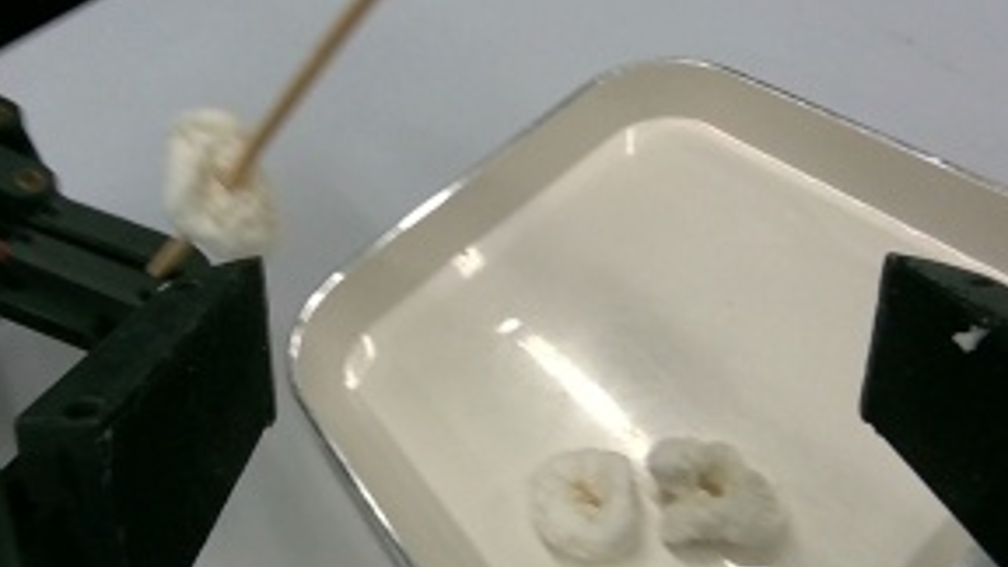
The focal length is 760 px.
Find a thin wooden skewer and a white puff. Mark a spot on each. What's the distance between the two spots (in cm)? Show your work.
Thin wooden skewer: at (173, 253), depth ≈ 16.0 cm
White puff: at (586, 498), depth ≈ 15.8 cm
Difference across the image ≈ 10.1 cm
Depth difference = 16.0 - 15.8 = 0.2 cm
Total distance = sqrt(difference across the image^2 + depth difference^2) = sqrt(10.1^2 + 0.2^2) = 10.1 cm
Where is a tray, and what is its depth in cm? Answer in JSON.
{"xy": [617, 299], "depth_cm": 20.0}
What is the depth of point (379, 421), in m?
0.197
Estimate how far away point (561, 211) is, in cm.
22.7
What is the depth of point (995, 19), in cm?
23.0
